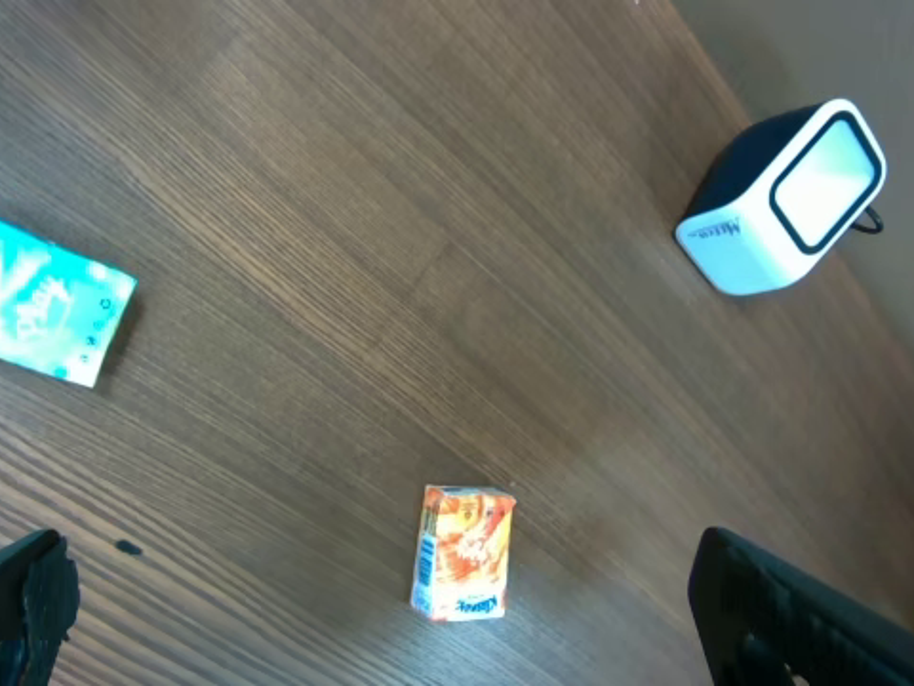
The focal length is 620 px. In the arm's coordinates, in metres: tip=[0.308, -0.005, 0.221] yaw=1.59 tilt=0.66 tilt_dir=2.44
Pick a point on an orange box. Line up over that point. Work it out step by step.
Orange box: pixel (465, 513)
Going straight down, the gripper lands at: (167, 420)
Error right in the picture ≈ 0.161 m
Error up in the picture ≈ -0.058 m
Picture right, in the arm's axes = (cos(yaw), sin(yaw)) = (cos(1.59), sin(1.59)) = (-0.019, 1.000)
Picture up, in the arm's axes = (-sin(yaw), cos(yaw)) = (-1.000, -0.019)
Move = error right × picture right + error up × picture up = 0.161 × (-0.019, 1.000) + (-0.058) × (-1.000, -0.019) = (0.055, 0.162) m
Goal = tip + move = (0.308, -0.005) + (0.055, 0.162) = (0.363, 0.157) m
Distance to move = √(0.055² + 0.162²) = 0.171 m
Lined up before the move (within 0.02 m)? 0.171 ≥ 0.02, so no
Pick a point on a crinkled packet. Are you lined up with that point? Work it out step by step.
Crinkled packet: pixel (21, 302)
Going straight down, the gripper lands at: (167, 420)
Error right in the picture ≈ -0.062 m
Error up in the picture ≈ 0.053 m
Picture right, in the arm's axes = (cos(yaw), sin(yaw)) = (cos(1.59), sin(1.59)) = (-0.019, 1.000)
Picture up, in the arm's axes = (-sin(yaw), cos(yaw)) = (-1.000, -0.019)
Move = error right × picture right + error up × picture up = -0.062 × (-0.019, 1.000) + 0.053 × (-1.000, -0.019) = (-0.052, -0.063) m
Goal = tip + move = (0.308, -0.005) + (-0.052, -0.063) = (0.256, -0.068) m
Distance to move = √((-0.052)² + (-0.063)²) = 0.082 m
Lined up (within 0.02 m)? 0.082 ≥ 0.02, so no
